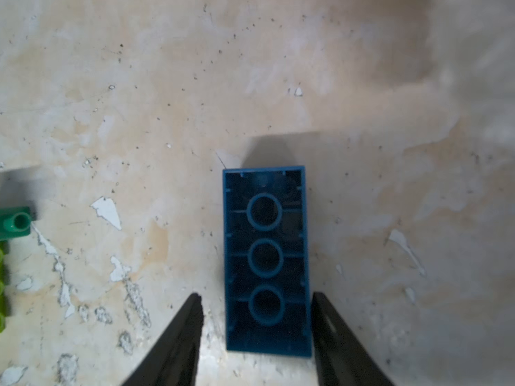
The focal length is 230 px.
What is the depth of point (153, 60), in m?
0.123
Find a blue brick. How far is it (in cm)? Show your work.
Position in the image: (267, 301)
Endpoints: (224, 263), (307, 261)
Span in the image = √((307 - 224)² + (263 - 261)²) = 83 px
Real span ≈ 3.2 cm
Depth = focal length × real span / span in the image = 230 × 3.2 / 83 = 8.9 cm
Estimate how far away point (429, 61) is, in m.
0.100
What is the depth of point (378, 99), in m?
0.102
